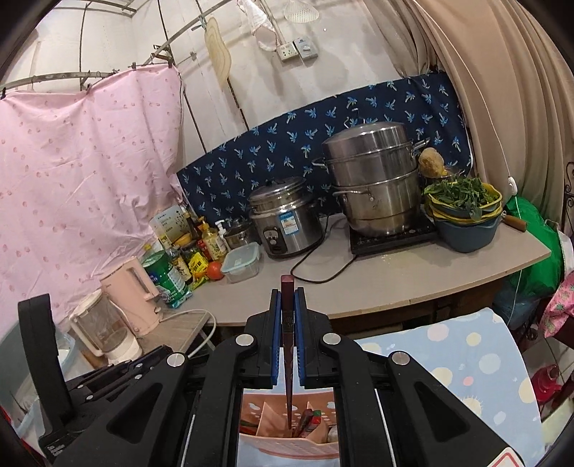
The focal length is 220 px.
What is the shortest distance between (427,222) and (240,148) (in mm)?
838

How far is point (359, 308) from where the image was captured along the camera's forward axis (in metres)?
0.476

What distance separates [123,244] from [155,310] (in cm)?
33.8

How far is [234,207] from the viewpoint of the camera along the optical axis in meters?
1.149

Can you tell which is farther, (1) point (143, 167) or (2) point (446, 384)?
(1) point (143, 167)

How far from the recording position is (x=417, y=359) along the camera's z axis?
0.322 metres

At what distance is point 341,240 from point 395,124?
45.8 cm

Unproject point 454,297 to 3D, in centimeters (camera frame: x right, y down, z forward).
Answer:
(52.5, 17.6, 54.3)

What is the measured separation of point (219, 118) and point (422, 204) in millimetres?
1050

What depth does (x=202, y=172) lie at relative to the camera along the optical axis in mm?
1062

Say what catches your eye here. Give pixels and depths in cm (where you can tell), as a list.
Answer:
- chopstick (288, 345)
- rice cooker (287, 219): 75.4 cm
- steamer pot (373, 180): 54.3 cm
- pink caddy (287, 445)

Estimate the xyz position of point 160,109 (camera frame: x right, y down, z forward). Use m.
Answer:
(-0.676, -0.696, 0.872)

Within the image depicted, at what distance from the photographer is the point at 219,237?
1.011m

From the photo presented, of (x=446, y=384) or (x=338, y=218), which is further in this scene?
(x=338, y=218)

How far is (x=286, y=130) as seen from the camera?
87.4cm

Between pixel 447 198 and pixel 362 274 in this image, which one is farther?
pixel 362 274

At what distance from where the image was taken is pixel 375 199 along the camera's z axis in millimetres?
563

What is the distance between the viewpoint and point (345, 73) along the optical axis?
0.795 m
